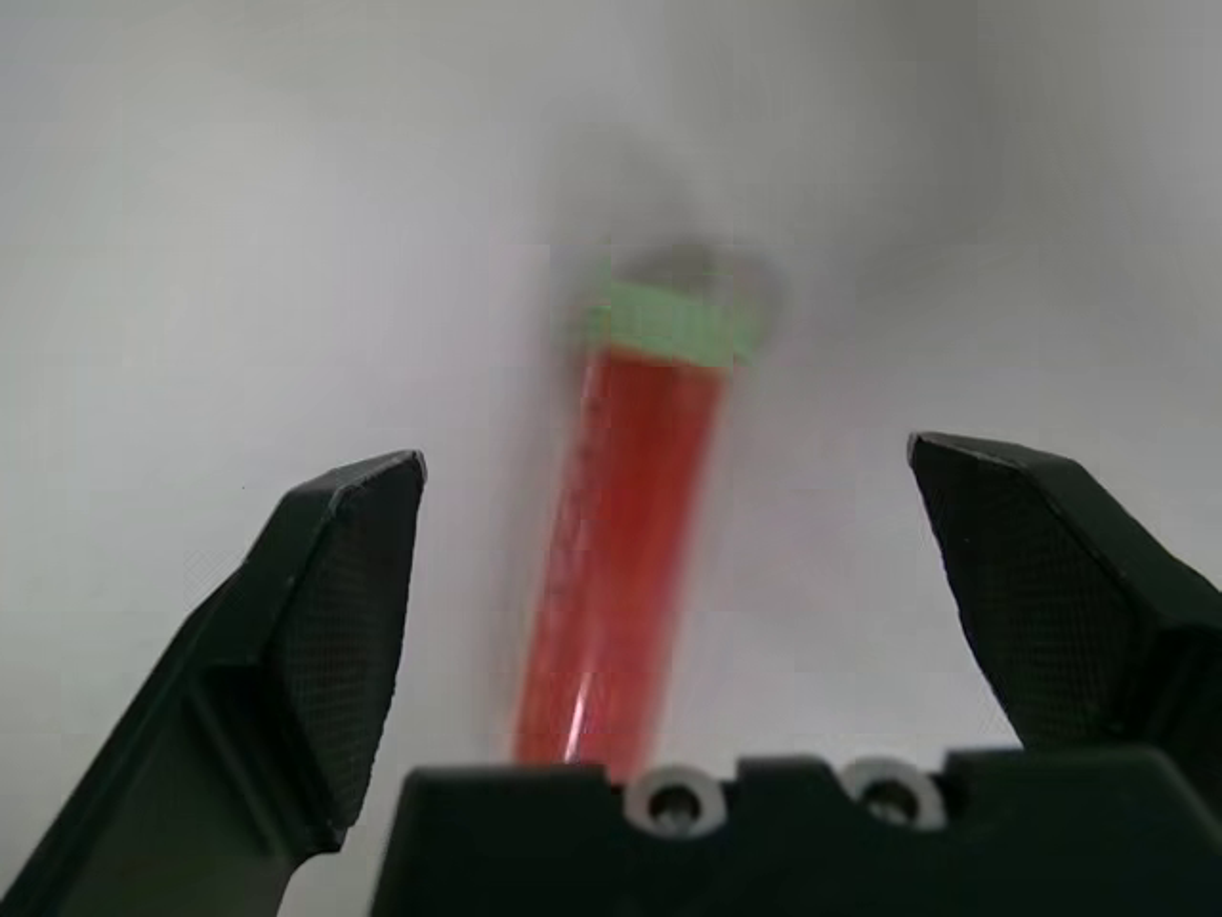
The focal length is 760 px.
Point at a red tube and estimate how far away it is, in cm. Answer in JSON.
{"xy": [604, 625], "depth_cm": 14.1}
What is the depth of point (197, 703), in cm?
5.8
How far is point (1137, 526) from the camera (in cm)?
6.9
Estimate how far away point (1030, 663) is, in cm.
7.7
